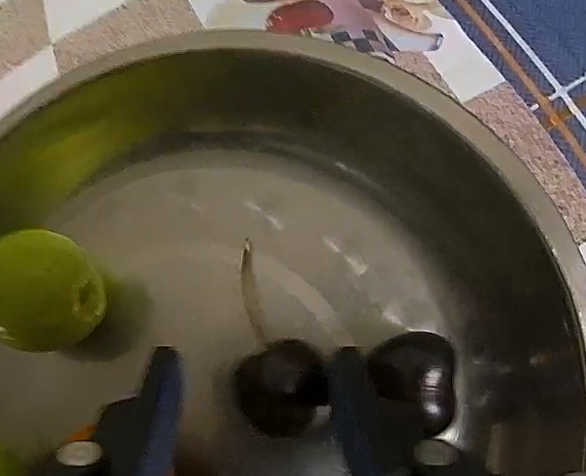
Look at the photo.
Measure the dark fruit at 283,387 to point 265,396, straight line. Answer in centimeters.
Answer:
Approximately 0.6 cm
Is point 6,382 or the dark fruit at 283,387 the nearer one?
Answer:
The dark fruit at 283,387
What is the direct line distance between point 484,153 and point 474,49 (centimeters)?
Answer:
Approximately 6.8 cm
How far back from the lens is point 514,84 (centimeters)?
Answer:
Approximately 15.8 cm
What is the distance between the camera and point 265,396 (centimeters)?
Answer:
Approximately 12.5 cm
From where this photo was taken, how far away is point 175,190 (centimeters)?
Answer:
Approximately 16.4 cm
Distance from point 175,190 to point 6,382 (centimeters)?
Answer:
Approximately 9.5 cm
